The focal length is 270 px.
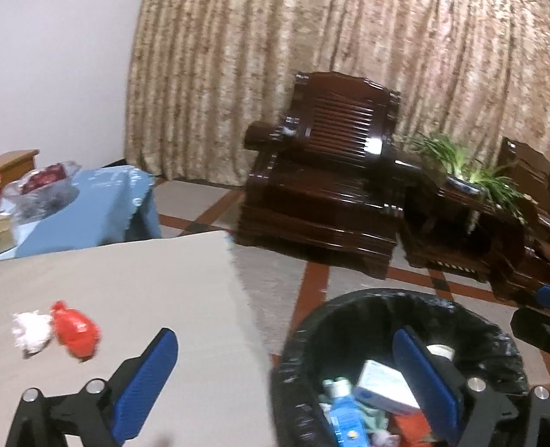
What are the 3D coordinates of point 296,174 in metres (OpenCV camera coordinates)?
(0.114, -0.267, 1.448)

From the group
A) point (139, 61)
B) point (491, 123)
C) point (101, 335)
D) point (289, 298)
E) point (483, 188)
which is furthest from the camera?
point (139, 61)

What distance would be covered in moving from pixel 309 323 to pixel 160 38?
2.472 meters

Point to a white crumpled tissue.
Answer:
(29, 332)

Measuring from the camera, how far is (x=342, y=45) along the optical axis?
58.98 inches

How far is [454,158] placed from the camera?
128.7 centimetres

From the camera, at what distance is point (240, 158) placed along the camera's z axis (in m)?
2.100

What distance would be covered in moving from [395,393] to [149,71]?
2579mm

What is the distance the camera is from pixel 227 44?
1.721m

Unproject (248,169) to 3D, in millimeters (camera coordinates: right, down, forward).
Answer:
(-216, -434, 2118)

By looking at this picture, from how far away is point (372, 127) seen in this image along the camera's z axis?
156.5 cm

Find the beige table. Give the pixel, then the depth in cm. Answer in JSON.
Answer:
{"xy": [109, 286], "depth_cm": 34.8}

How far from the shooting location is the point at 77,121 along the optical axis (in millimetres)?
1548

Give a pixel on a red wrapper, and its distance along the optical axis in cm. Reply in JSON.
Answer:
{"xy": [75, 332], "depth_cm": 22.3}

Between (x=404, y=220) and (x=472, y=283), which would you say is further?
(x=404, y=220)

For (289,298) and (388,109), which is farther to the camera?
(388,109)

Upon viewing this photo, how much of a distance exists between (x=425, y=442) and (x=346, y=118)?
169.8cm

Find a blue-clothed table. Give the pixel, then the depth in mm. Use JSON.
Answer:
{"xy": [101, 207], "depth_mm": 580}

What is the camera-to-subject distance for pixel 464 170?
125.7 centimetres

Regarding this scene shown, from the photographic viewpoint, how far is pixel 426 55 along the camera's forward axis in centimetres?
139.1

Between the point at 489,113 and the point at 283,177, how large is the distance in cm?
163.1
